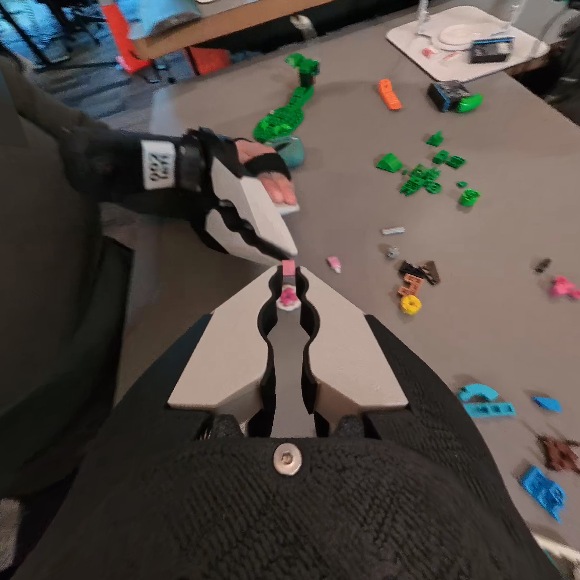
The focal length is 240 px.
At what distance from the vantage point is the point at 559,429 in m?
0.18

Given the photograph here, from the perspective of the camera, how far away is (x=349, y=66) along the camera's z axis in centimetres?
44.6

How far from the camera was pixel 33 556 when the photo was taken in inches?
1.64

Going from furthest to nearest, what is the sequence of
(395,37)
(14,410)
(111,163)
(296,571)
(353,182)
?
(395,37) → (353,182) → (14,410) → (111,163) → (296,571)

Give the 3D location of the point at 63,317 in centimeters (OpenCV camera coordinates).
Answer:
(-21.8, 2.7, 23.4)

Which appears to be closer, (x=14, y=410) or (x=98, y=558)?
(x=98, y=558)

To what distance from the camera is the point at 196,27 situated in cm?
46.9

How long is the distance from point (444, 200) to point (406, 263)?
0.330ft

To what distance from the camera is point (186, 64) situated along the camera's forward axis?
2130mm

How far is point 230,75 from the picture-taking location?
0.51 metres

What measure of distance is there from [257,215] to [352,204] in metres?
0.18

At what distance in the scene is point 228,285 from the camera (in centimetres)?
27.8

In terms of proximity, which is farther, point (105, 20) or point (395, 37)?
point (105, 20)

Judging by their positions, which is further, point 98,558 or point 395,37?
point 395,37

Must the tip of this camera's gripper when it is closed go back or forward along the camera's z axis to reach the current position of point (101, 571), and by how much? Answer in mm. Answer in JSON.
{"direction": "back", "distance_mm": 116}

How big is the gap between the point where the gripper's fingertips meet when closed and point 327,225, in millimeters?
161

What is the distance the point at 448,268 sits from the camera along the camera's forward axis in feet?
0.80

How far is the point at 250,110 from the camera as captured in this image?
1.429 feet

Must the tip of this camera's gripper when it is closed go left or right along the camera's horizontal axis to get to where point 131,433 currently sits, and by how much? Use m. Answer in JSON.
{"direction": "left", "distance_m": 0.038}

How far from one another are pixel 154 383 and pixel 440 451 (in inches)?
2.95

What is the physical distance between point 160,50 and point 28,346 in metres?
0.60

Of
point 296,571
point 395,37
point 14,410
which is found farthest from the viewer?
point 395,37

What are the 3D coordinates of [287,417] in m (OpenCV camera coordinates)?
(-0.002, 0.109, 0.209)

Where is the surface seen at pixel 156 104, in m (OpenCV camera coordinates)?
(-0.279, -0.385, 0.506)

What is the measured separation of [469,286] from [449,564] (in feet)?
0.81

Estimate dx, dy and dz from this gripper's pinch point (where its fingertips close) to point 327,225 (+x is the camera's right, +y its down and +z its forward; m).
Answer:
(0.046, -0.064, 0.141)
